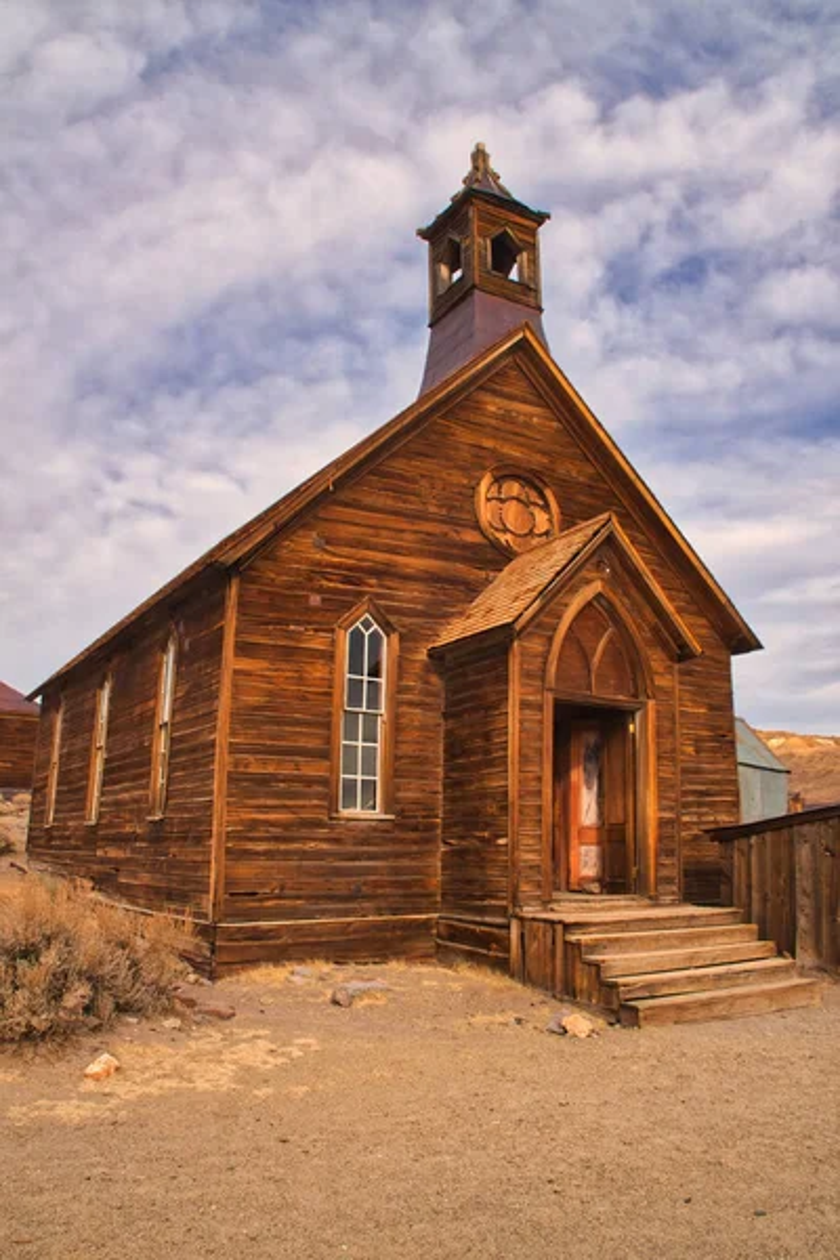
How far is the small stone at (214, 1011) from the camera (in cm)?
917.2
